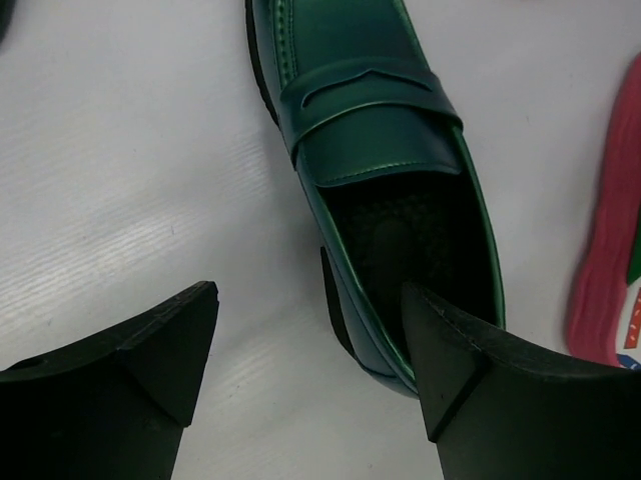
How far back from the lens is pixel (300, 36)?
Around 7.4 in.
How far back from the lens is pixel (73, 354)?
Around 3.2 in.
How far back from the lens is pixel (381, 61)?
Around 7.1 in.
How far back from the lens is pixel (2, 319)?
Around 8.6 in.
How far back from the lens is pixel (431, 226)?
Around 8.5 in.
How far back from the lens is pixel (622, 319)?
Around 10.2 in.
